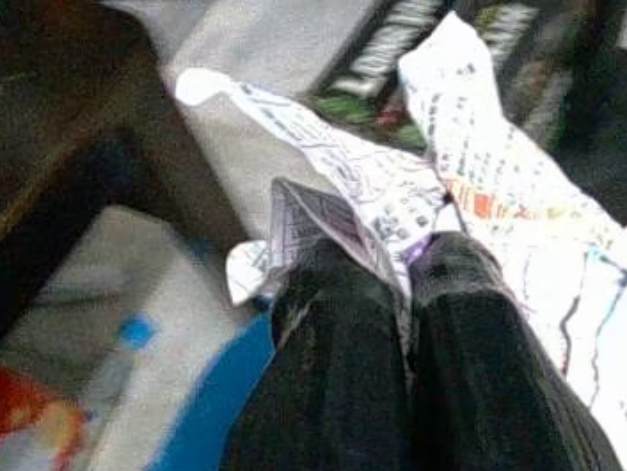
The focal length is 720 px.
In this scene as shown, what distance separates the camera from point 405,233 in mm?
96

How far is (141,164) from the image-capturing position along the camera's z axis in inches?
15.90

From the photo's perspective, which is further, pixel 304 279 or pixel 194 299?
pixel 194 299

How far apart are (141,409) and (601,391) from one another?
2.135ft

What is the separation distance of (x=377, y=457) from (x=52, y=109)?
0.311 m

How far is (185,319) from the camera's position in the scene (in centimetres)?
74.9

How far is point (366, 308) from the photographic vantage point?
72 mm

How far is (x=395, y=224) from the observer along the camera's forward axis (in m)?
0.096

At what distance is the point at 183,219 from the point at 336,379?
413 millimetres

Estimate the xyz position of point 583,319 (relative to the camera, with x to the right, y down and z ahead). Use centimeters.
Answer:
(4.6, 1.4, 12.0)

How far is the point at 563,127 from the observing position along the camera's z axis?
0.705 meters

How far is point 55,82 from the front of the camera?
34.0 centimetres

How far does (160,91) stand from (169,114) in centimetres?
2.1

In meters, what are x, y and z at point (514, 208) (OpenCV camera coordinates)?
(0.034, -0.004, 0.119)

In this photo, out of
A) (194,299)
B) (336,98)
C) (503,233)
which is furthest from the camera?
(194,299)

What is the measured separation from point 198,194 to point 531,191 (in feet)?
1.157

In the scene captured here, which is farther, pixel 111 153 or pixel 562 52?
pixel 562 52

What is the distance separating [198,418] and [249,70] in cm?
50.7

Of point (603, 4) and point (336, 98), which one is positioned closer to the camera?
point (603, 4)

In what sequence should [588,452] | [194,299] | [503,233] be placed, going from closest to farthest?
[588,452] < [503,233] < [194,299]

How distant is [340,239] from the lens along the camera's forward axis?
8.7cm

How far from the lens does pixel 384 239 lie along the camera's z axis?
9.2 cm

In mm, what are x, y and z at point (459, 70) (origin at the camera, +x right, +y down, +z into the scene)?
(27, -30, 129)
